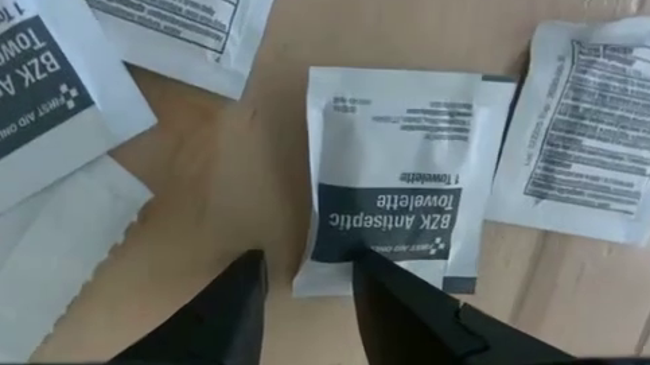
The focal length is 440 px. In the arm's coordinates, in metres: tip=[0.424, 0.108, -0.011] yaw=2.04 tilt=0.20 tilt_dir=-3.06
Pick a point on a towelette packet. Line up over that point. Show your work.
Towelette packet: at (397, 201)
Where the gripper would land: (317, 272)
Gap right in the image ≈ 0.019 m
Gap up in the image ≈ 0.017 m
Image right, in the arm's axes = (cos(yaw), sin(yaw)) = (cos(2.04), sin(2.04)) = (-0.452, 0.892)
Image up, in the arm's axes = (-sin(yaw), cos(yaw)) = (-0.892, -0.452)
Move = gap right * image right + gap up * image up = 0.019 * (-0.452, 0.892) + 0.017 * (-0.892, -0.452) = (-0.024, 0.009) m
Goal = tip + move = (0.424, 0.108) + (-0.024, 0.009) = (0.400, 0.117) m
Length of the move = sqrt((-0.024)^2 + 0.009^2) = 0.026 m
Lined up before the move (within 0.02 m)? 0.026 >= 0.02, so no
